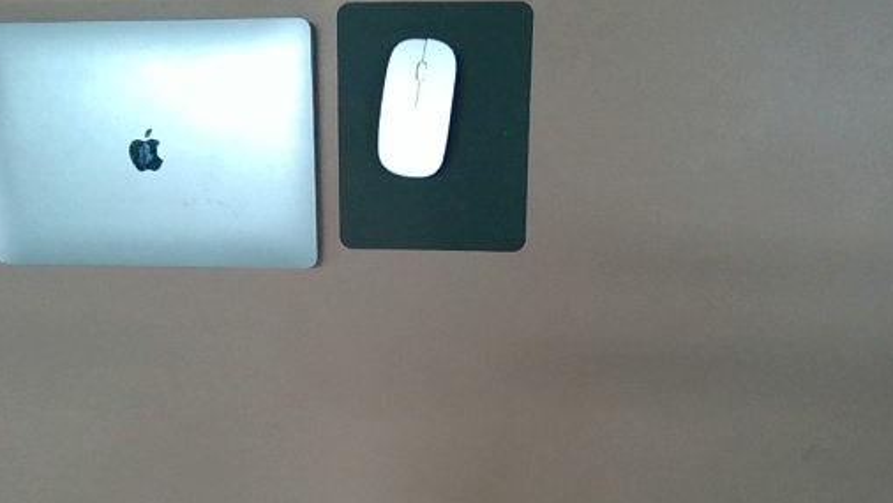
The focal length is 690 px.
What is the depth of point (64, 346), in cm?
64.7
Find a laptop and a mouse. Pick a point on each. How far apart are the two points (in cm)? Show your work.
Laptop: at (149, 143), depth ~ 59.9 cm
Mouse: at (419, 82), depth ~ 56.7 cm
Difference across the image ~ 24.2 cm
Depth difference = 59.9 - 56.7 = 3.2 cm
Distance = sqrt(difference across the image**2 + depth difference**2) = sqrt(24.2**2 + 3.2**2) = 24.4 cm
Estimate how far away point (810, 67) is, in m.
0.56
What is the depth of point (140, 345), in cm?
64.2
